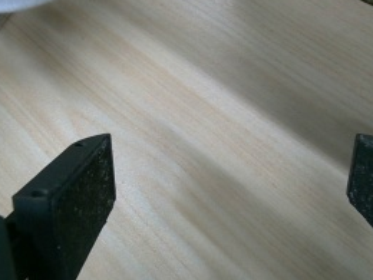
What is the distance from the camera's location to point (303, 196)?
0.375 ft

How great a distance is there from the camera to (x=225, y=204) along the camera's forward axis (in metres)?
0.122

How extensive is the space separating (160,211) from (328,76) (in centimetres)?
8.7

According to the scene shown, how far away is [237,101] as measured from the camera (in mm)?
128

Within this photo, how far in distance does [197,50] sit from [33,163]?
92mm

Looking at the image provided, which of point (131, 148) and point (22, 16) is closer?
point (131, 148)

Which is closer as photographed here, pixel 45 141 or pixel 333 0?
pixel 333 0

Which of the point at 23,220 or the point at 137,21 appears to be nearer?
the point at 23,220

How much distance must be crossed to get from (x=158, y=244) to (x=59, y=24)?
0.394 ft

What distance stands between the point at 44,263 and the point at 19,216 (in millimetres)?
11

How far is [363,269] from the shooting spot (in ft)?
0.343

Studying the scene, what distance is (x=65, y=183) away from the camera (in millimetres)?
68

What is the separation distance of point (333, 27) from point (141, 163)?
0.319ft

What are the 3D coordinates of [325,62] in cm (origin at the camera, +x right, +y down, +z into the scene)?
(5.5, -3.1, 12.0)

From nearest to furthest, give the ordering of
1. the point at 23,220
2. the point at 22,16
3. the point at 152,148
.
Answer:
the point at 23,220
the point at 152,148
the point at 22,16

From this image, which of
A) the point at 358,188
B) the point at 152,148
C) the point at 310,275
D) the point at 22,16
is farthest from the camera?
the point at 22,16

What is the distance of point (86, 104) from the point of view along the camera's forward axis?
149mm

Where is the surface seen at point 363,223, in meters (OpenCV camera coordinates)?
(0.063, 0.029, 0.107)

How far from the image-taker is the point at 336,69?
0.389ft

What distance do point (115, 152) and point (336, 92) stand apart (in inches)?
3.75

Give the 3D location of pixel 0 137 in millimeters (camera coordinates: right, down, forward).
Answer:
(-92, -2, 159)

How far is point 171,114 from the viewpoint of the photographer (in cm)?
13.5

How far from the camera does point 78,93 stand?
151 mm
